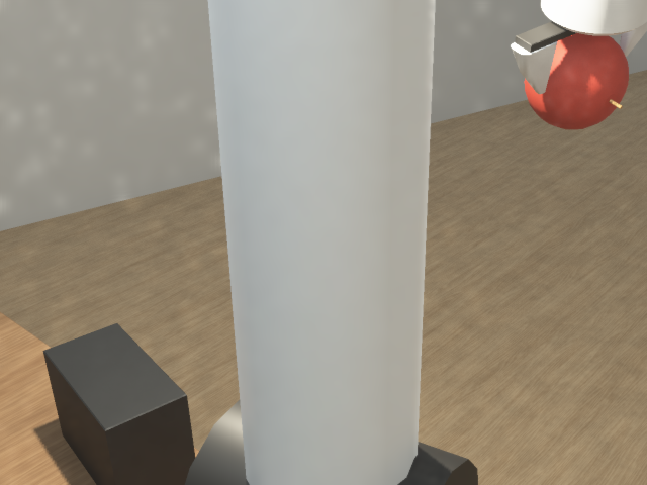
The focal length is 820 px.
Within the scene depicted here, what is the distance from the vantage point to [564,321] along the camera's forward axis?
2.065 m

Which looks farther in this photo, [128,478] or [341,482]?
[128,478]

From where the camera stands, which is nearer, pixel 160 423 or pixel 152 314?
pixel 160 423

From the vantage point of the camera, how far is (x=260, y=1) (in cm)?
22.3

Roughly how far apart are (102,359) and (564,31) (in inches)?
15.99

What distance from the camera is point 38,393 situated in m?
0.725

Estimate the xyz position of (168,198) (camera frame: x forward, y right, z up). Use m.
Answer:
(2.822, -0.536, 0.152)

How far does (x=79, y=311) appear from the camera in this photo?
7.161ft

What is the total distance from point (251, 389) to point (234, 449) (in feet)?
0.172

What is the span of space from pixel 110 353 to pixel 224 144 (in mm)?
409

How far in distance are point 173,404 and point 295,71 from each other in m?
0.395

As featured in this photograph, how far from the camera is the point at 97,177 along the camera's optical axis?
107.77 inches

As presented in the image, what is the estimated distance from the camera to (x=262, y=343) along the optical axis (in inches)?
10.86

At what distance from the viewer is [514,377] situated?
1.869 metres

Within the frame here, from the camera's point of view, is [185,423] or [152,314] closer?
[185,423]

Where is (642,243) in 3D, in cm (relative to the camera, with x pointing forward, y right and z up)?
(242.4, 94.7, -0.2)

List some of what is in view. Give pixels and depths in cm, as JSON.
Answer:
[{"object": "box", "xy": [120, 410], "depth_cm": 56.5}]

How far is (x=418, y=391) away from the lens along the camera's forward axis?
1.009 feet
